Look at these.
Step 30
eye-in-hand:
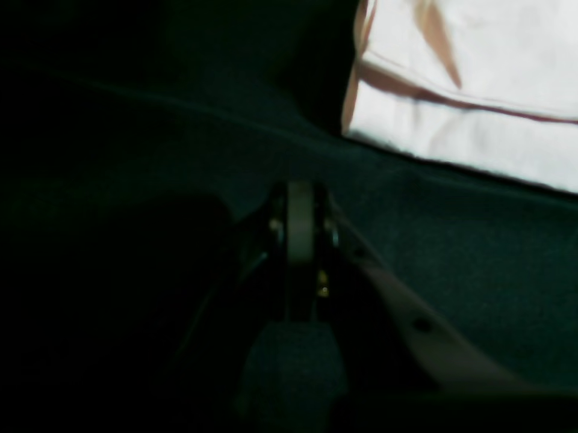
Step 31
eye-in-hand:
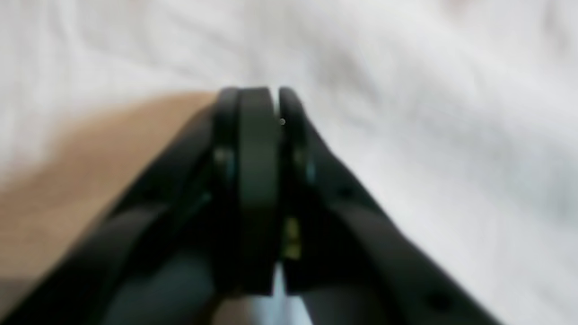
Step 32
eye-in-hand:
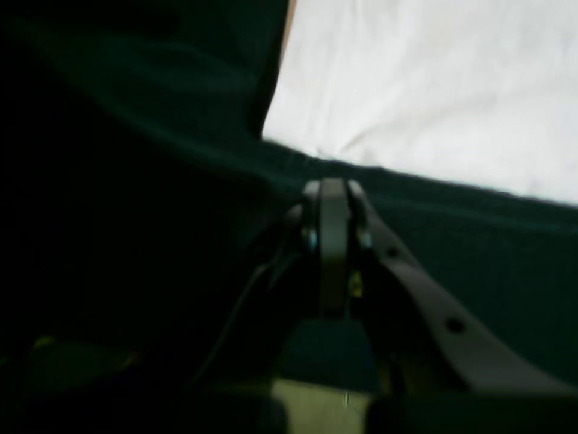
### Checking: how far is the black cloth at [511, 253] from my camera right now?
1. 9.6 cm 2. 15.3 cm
2

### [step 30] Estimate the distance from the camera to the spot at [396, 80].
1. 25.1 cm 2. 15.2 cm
2

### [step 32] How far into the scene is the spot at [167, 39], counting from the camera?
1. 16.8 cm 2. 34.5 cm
1

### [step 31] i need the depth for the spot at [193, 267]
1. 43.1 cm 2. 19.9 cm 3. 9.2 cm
3

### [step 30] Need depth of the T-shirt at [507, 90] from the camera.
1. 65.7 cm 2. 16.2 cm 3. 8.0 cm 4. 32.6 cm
2

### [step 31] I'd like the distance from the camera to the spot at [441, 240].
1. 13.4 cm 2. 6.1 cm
1

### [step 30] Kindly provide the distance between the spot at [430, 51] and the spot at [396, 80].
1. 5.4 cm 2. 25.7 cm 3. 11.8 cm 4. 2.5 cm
4

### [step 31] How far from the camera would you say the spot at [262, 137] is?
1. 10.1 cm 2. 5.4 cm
1

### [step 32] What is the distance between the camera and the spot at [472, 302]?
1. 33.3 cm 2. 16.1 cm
2

